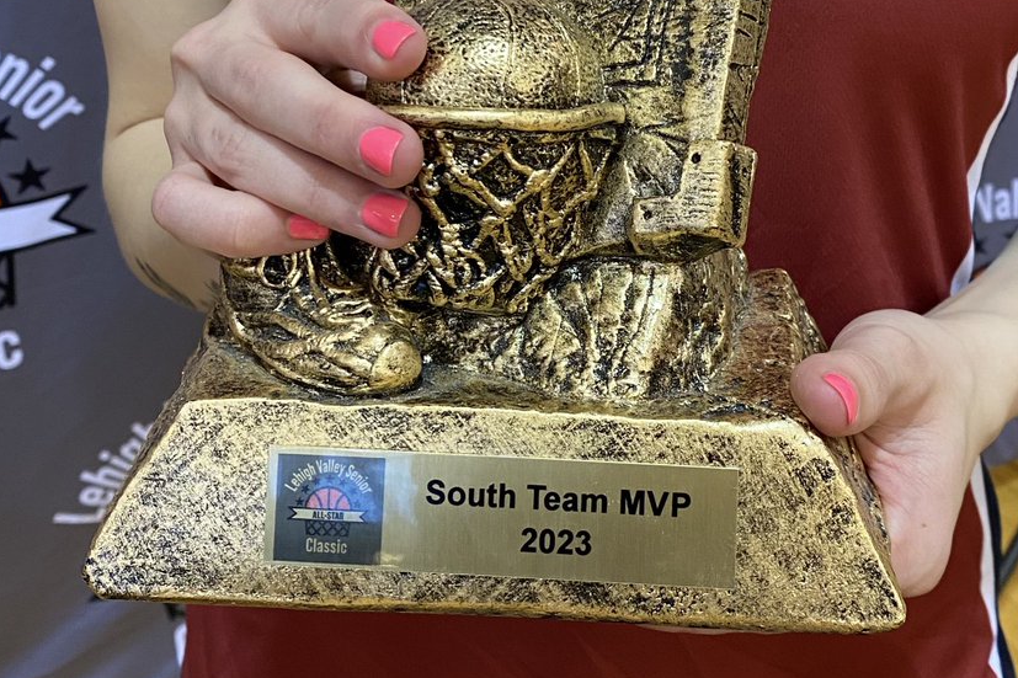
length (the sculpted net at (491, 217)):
86 millimetres
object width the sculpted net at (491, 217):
57 millimetres
